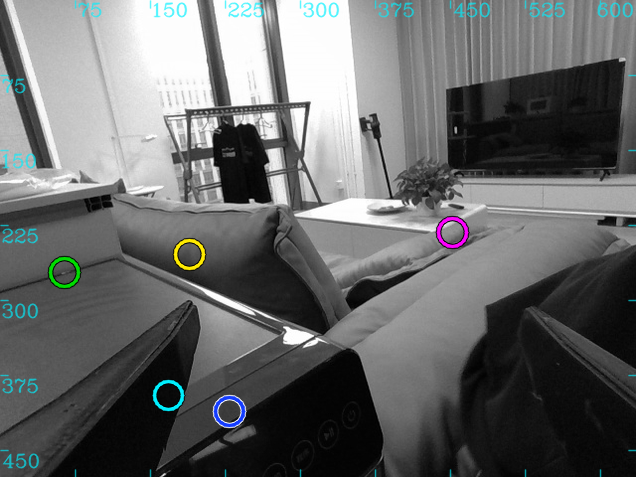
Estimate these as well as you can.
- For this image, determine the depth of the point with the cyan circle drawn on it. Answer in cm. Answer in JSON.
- {"answer_cm": 8.5}
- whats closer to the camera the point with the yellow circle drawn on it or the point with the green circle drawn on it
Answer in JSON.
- {"answer": "point with the green circle drawn on it"}
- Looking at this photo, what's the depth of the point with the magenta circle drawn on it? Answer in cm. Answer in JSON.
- {"answer_cm": 120.7}
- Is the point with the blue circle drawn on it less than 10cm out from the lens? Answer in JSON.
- {"answer": false}
